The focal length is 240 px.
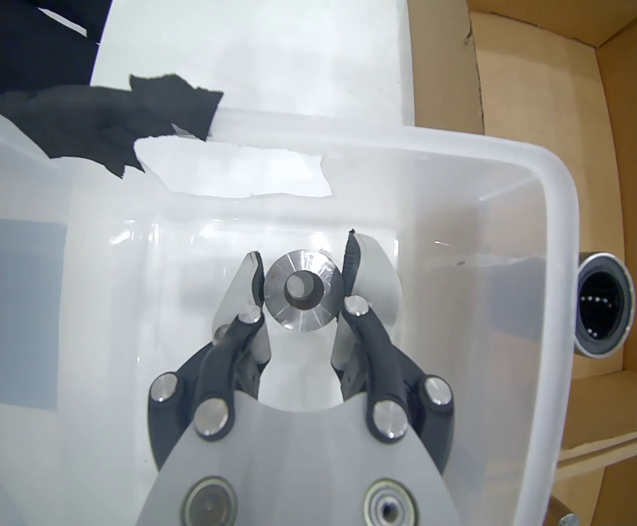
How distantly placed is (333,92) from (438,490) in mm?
208

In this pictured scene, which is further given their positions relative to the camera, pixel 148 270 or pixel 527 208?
pixel 148 270

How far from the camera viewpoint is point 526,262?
80 millimetres

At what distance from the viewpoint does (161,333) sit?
0.15m

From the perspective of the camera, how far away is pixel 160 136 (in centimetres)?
6.9

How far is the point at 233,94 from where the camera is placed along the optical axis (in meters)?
0.17

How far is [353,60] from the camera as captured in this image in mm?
174

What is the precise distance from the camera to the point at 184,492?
1.71 inches

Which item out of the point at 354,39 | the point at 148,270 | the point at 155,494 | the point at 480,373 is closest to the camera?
the point at 155,494

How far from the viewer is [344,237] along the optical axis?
0.541 ft

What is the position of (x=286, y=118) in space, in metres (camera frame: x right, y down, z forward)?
(-0.007, -0.038, 0.068)

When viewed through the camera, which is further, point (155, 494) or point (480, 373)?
point (480, 373)

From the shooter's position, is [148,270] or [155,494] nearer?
[155,494]

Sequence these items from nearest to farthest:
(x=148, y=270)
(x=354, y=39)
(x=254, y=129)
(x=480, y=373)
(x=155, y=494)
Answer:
(x=155, y=494)
(x=254, y=129)
(x=480, y=373)
(x=148, y=270)
(x=354, y=39)

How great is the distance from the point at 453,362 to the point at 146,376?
18.2cm

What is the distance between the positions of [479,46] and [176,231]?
10.76 inches

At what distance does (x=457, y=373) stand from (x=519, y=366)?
0.04m

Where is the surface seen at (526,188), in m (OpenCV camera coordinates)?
(0.075, -0.022, 0.078)

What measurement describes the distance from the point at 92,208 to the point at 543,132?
1.120 feet

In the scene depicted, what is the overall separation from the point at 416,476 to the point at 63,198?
0.762 ft

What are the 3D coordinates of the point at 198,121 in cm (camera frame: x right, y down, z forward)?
(-3.1, -3.5, 6.3)

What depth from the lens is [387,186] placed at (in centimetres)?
10.2

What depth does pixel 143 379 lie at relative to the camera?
0.488ft
